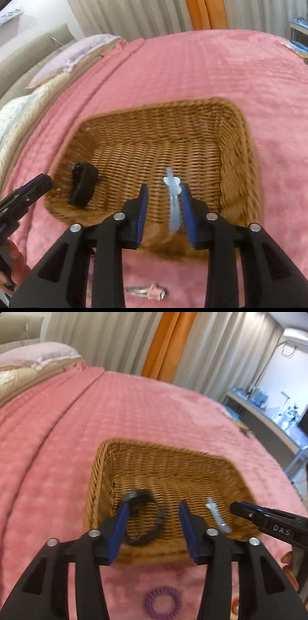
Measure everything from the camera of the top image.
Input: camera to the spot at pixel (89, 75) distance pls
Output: 25.2 inches
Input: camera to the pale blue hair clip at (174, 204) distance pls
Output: 6.4 inches
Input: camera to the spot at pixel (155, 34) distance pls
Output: 51.4 inches
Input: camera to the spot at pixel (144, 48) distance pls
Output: 28.8 inches
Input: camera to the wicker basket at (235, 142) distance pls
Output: 5.9 inches
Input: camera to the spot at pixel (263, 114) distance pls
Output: 8.0 inches
